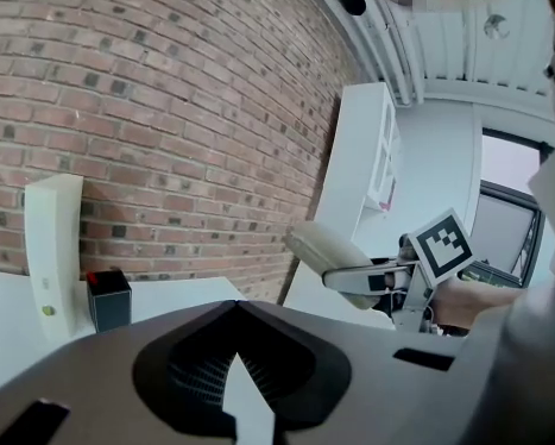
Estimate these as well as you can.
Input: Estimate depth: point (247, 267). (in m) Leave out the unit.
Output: 0.881
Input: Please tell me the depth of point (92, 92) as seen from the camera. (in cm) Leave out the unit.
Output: 23.6
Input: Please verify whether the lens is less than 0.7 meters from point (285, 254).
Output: No.
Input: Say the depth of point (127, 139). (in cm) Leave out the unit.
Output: 35.5
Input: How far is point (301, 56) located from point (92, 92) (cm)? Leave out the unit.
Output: 93.5
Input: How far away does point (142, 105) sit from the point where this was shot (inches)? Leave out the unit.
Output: 13.8
